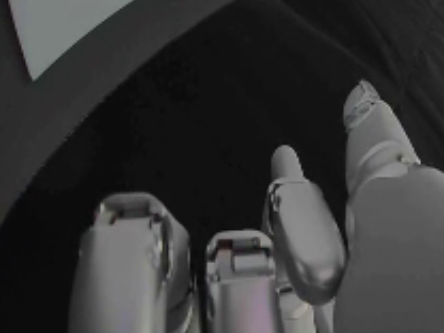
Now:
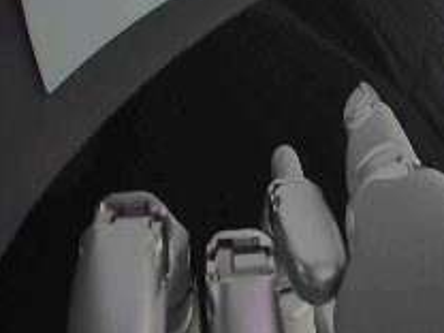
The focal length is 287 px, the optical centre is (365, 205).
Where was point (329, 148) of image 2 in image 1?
[329, 146]
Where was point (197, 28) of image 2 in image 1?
[189, 16]
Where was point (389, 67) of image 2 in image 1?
[386, 62]
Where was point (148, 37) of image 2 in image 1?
[137, 23]
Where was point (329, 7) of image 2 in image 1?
[326, 0]
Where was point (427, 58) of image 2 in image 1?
[424, 54]
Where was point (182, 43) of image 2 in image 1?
[173, 31]
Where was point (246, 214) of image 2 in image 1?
[243, 207]
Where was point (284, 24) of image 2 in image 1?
[280, 16]
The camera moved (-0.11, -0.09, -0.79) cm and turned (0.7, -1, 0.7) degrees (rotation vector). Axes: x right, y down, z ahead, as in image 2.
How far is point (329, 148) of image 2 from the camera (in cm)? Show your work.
In image 1: (329, 146)
Lens distortion: too large to triangulate
Depth ≈ 60.7 cm
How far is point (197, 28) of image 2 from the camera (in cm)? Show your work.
In image 1: (189, 16)
Lens distortion: too large to triangulate
Depth ≈ 24.4 cm
